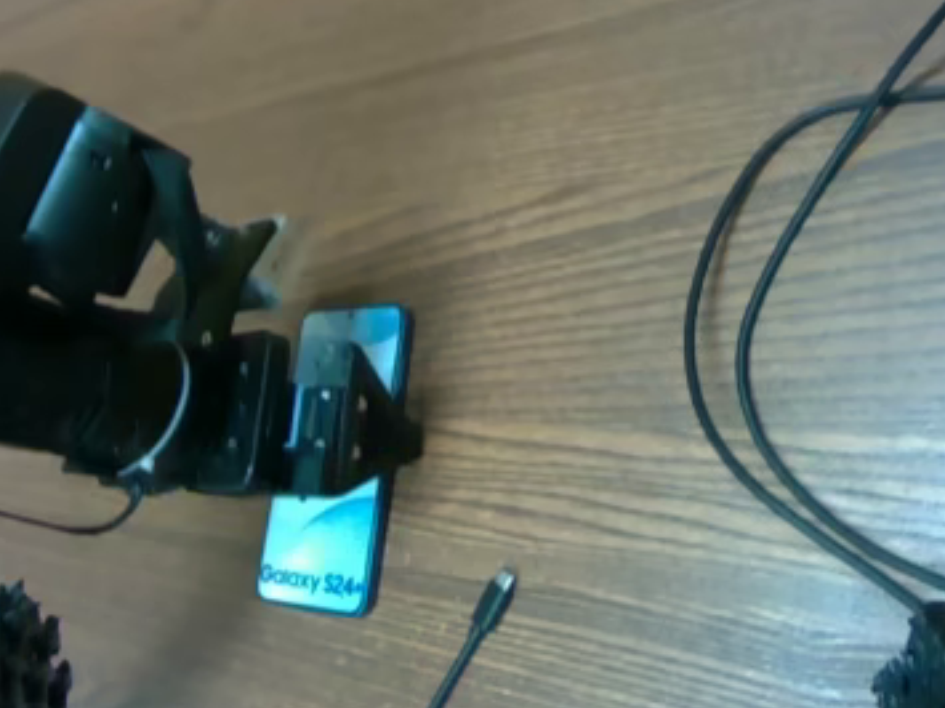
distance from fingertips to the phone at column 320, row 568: 36 centimeters.
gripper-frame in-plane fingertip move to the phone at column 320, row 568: 8 centimeters to the left and 22 centimeters down.
